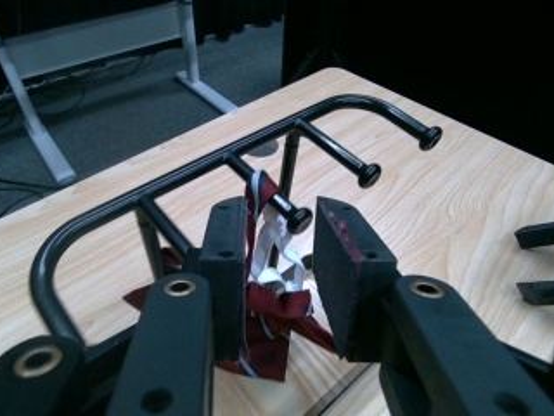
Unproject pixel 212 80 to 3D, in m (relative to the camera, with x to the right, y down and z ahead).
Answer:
(-0.323, -0.626, 1.827)

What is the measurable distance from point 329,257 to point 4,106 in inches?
79.67

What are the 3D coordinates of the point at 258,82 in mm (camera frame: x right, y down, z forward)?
(-93, -612, 1832)

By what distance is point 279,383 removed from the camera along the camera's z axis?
10.89 inches

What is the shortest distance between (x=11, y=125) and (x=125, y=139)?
1.778 feet

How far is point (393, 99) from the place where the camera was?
57.5 cm

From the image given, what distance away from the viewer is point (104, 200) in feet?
1.32

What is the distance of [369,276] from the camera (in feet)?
0.25

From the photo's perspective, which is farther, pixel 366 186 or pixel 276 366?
pixel 276 366

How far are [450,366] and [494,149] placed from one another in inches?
20.63

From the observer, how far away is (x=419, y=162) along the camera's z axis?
479mm

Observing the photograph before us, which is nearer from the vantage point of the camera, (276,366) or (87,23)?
(276,366)

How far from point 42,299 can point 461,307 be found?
11.8 cm

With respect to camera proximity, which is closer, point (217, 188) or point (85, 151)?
point (217, 188)

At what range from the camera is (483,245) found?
1.289 ft

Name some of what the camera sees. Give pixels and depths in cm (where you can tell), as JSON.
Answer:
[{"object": "white strap", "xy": [270, 252], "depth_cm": 22.8}, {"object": "black rack", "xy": [224, 160], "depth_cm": 17.0}, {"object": "dark red bow tie", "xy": [270, 316]}]

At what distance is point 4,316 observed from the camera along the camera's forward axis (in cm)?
30.2

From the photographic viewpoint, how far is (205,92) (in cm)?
167.9
